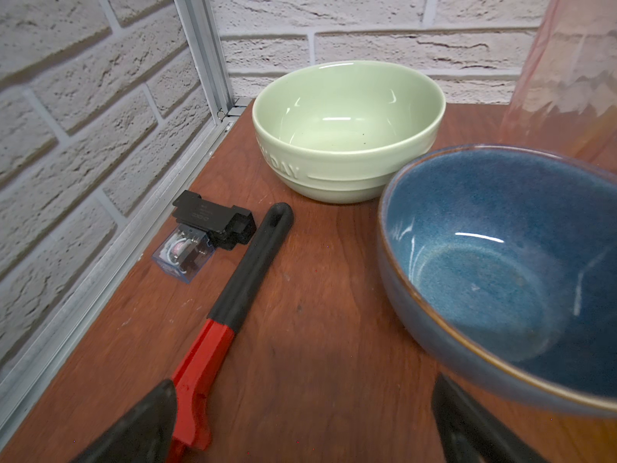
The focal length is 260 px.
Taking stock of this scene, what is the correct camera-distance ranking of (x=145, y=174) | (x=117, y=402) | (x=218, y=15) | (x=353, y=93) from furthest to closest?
(x=218, y=15)
(x=145, y=174)
(x=353, y=93)
(x=117, y=402)

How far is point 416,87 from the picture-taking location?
238mm

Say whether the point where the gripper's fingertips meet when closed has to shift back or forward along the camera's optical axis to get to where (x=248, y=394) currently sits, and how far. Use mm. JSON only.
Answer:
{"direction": "forward", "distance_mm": 58}

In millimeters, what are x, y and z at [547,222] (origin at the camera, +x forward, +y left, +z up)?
(166, -151, 5)

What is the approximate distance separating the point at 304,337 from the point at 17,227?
231 mm

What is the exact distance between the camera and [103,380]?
16.4cm

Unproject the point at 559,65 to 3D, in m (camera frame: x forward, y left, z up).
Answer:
(0.179, -0.168, 0.103)

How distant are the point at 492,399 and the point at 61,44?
1.265ft

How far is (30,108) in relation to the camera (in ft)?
0.653

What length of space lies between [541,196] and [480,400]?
121 millimetres

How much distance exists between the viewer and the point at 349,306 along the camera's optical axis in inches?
7.07

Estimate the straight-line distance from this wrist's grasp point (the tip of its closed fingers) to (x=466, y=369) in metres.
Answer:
0.069

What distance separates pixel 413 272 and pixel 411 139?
0.084m

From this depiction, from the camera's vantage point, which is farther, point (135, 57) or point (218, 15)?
point (218, 15)

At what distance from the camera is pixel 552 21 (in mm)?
175

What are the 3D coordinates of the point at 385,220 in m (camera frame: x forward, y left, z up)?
(0.140, -0.041, 0.005)

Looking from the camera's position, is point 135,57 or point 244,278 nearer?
point 244,278

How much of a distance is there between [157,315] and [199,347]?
0.178ft

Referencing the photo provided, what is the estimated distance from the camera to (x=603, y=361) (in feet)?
0.404

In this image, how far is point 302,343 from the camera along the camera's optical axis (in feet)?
0.545

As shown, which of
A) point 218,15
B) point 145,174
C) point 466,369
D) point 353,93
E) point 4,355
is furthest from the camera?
point 218,15

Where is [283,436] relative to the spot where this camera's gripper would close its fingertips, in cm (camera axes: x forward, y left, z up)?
(4.4, 1.2, -4.8)

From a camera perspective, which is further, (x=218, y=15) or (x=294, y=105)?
(x=218, y=15)

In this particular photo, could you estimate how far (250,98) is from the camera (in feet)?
1.457

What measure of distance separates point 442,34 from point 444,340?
37.2 cm

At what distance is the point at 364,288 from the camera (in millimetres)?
188

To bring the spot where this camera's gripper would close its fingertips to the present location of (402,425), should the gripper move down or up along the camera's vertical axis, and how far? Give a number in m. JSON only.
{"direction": "down", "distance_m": 0.042}
